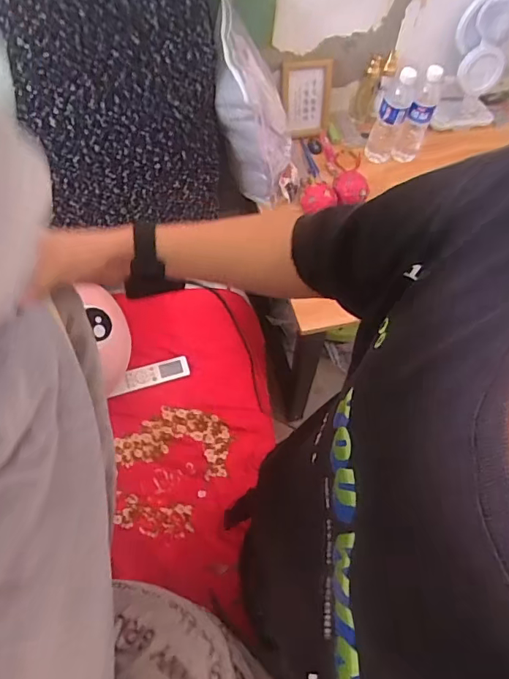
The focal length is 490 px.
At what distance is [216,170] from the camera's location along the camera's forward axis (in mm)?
1027

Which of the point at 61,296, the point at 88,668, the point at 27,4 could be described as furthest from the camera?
the point at 27,4

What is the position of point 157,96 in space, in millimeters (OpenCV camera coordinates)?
(-169, -424, 858)

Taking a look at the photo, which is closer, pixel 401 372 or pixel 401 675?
pixel 401 675

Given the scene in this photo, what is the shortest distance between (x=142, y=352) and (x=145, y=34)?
0.61m

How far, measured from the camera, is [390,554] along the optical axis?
0.752ft

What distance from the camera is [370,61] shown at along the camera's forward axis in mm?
1200

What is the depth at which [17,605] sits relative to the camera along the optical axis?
1.224ft

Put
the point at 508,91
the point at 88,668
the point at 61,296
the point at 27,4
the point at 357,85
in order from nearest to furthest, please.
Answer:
the point at 88,668
the point at 61,296
the point at 27,4
the point at 357,85
the point at 508,91

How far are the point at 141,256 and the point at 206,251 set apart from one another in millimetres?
68

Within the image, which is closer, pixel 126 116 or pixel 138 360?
pixel 126 116

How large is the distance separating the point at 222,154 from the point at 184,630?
87.5 cm

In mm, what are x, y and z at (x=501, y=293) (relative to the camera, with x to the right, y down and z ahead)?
(122, -23, 242)

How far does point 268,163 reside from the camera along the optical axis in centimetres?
103.7

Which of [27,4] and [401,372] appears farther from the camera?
[27,4]

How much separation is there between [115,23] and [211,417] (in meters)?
0.74

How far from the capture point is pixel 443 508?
20.9cm

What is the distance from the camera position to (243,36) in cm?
100.8

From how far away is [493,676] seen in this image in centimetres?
16.6

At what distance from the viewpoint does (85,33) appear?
0.76m

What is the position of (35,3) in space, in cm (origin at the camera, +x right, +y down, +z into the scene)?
(-32.4, -49.7, 72.6)

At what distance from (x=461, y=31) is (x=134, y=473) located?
128.1 centimetres

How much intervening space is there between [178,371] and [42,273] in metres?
0.66
